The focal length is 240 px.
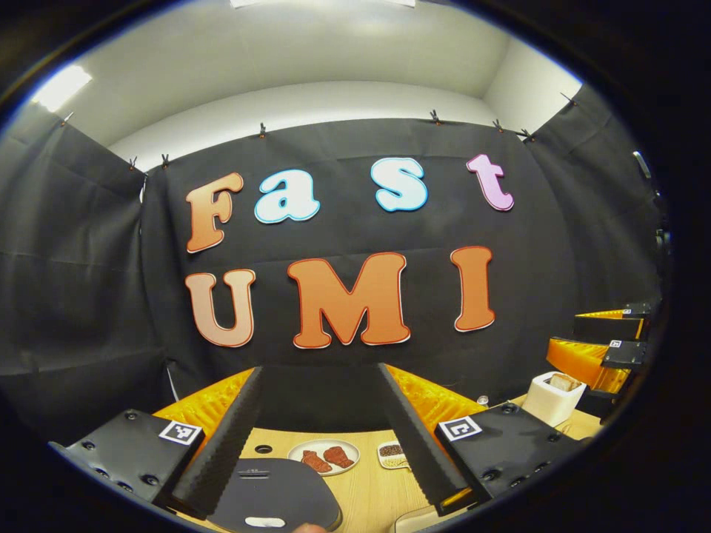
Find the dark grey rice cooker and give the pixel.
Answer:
[276, 488]

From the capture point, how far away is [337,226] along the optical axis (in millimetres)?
731

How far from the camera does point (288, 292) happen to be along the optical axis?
2.316 ft

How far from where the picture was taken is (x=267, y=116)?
988mm

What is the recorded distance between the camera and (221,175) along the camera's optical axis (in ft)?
2.651

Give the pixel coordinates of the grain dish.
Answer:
(392, 451)

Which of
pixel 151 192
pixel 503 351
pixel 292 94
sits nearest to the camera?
pixel 503 351

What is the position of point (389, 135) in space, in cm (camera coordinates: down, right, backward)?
(-59.8, 16.3, -82.3)

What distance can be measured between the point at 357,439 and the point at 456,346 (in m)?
0.467

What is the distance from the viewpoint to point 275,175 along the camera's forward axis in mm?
787

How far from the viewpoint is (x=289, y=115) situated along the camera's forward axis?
3.277 feet

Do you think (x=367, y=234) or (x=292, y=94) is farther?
(x=292, y=94)

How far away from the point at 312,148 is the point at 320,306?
67.8 centimetres

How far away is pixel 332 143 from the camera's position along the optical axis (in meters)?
0.815

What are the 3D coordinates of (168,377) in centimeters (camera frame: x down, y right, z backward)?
(57.5, -79.9, -68.8)

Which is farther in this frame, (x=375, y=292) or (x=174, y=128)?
(x=174, y=128)

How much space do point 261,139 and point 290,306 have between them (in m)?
0.818

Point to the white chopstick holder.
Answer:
(552,397)

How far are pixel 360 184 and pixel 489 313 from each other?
645 mm

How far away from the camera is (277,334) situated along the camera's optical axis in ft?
2.284
